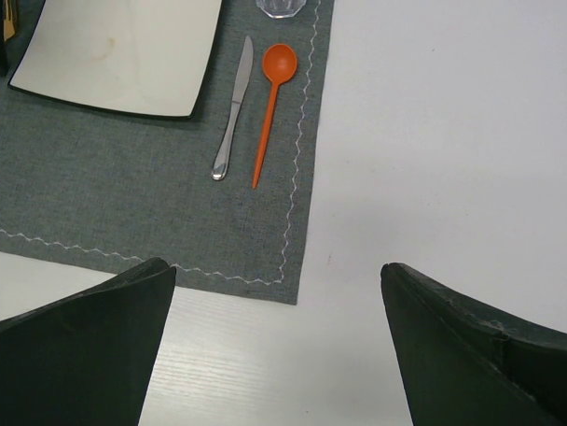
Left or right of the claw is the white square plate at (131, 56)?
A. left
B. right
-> A.
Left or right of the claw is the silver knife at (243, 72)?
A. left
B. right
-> A.
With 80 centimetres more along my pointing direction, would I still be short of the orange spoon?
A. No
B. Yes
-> A.
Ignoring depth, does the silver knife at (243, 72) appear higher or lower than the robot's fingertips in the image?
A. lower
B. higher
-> B.
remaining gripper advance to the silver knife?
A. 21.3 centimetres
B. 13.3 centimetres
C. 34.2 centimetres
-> C.
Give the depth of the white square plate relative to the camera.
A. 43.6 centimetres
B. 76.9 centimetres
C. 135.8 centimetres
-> A.
